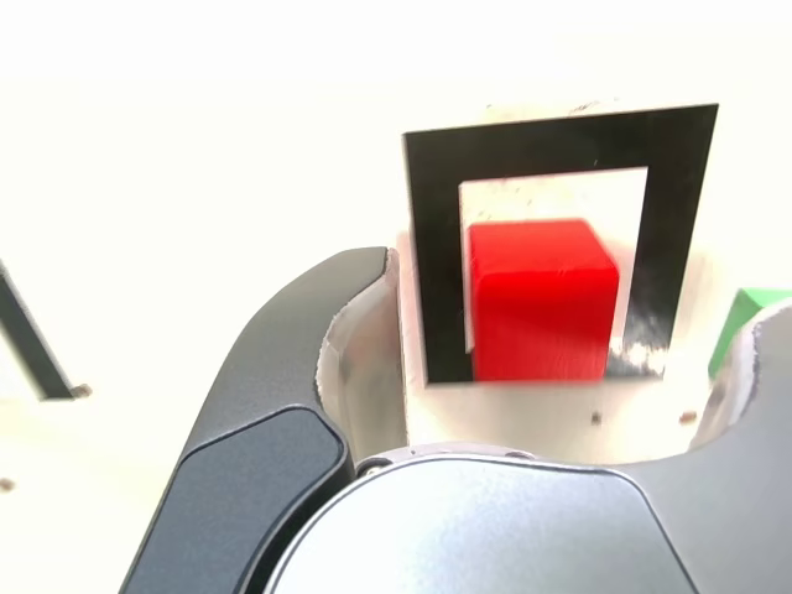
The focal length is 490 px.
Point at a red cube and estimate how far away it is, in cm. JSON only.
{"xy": [542, 275], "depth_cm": 13.7}
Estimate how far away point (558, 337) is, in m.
0.14
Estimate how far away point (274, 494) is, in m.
0.06
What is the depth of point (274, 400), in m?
0.07
